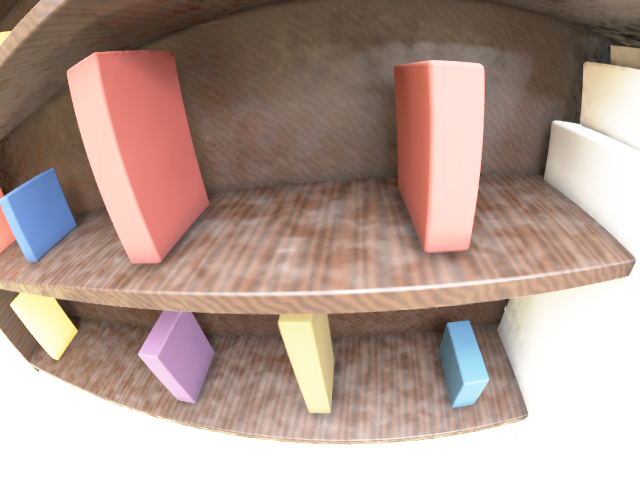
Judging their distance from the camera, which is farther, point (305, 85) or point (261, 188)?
point (261, 188)

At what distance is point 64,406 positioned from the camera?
0.678 metres

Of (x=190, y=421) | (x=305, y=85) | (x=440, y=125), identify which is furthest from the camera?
(x=190, y=421)

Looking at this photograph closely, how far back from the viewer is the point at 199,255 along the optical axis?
0.392m

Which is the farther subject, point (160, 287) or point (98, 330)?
point (98, 330)

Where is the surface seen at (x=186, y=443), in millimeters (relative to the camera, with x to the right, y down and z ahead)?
(-390, 595, 635)

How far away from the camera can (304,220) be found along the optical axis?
44.2cm

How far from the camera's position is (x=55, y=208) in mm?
511

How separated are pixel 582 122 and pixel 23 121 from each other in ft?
4.840

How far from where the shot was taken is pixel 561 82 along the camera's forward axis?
1.300 ft

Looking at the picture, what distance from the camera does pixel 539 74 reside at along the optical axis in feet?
1.314

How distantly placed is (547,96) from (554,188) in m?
0.198

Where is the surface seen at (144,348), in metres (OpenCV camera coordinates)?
(-0.418, 0.259, 0.568)

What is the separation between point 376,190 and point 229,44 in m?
0.395

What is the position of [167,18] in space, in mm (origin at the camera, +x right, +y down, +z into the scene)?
(-247, -359, 325)

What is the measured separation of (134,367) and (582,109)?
1.406m

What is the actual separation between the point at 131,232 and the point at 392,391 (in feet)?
2.225

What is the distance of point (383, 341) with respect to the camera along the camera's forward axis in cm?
80.1

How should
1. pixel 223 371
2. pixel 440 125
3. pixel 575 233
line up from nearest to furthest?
pixel 440 125 → pixel 575 233 → pixel 223 371

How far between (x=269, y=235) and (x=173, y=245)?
0.519 ft

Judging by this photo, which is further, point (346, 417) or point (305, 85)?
point (346, 417)

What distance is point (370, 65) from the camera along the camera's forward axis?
1.472 feet

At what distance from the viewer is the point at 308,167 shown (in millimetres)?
567
